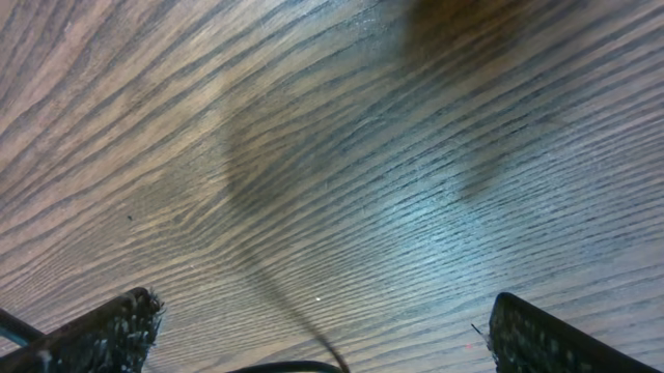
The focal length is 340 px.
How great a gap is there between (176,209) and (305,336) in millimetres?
93

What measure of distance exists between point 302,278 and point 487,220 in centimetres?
8.2

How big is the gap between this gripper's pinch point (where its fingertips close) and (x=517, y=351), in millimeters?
49

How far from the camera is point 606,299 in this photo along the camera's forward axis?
0.126 metres

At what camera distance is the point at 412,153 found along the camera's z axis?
0.110 m

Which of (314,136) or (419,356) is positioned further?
(419,356)

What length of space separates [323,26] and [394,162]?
0.048 metres

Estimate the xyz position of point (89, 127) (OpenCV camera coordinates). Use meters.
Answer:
(-0.094, -0.022, 0.131)

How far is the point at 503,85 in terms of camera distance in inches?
3.69

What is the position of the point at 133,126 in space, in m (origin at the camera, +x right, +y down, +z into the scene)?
(-0.074, -0.022, 0.126)

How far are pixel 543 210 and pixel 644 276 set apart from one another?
0.152 ft

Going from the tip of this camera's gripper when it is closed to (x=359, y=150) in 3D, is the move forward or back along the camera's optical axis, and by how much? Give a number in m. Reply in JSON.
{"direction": "forward", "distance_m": 0.018}

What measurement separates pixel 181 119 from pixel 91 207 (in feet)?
0.249

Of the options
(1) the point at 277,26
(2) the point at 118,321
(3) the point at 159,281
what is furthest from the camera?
(3) the point at 159,281

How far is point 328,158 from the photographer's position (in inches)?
4.61

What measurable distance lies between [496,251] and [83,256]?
0.661 ft

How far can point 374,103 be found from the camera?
0.340ft

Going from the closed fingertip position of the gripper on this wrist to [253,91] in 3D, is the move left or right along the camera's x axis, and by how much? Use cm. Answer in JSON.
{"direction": "left", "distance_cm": 2.4}

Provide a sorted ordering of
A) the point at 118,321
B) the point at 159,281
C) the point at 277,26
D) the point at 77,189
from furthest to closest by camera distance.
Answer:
1. the point at 159,281
2. the point at 77,189
3. the point at 277,26
4. the point at 118,321

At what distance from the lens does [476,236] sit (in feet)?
0.402

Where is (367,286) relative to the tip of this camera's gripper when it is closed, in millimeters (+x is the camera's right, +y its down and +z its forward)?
(17, 10, 53)

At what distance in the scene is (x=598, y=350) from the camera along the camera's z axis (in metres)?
0.063

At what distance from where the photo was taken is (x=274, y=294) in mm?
164

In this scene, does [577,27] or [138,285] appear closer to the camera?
[577,27]

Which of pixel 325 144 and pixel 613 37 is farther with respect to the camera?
pixel 325 144

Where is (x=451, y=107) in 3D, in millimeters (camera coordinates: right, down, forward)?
(36, -23, 100)

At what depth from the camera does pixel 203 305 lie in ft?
0.592
